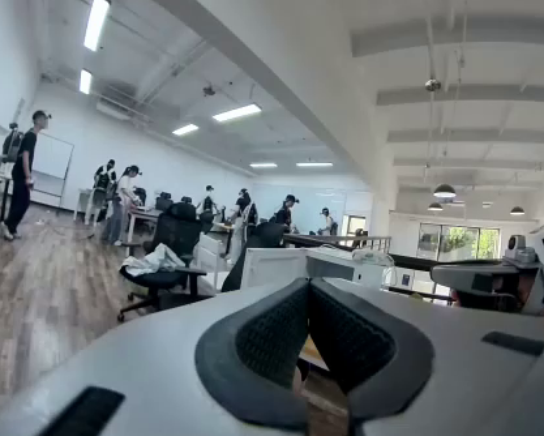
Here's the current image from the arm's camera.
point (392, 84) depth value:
2580 mm
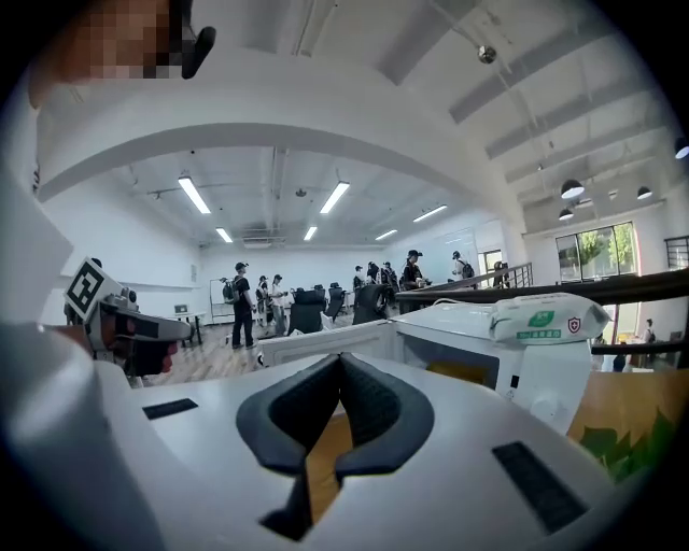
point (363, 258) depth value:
5989 mm
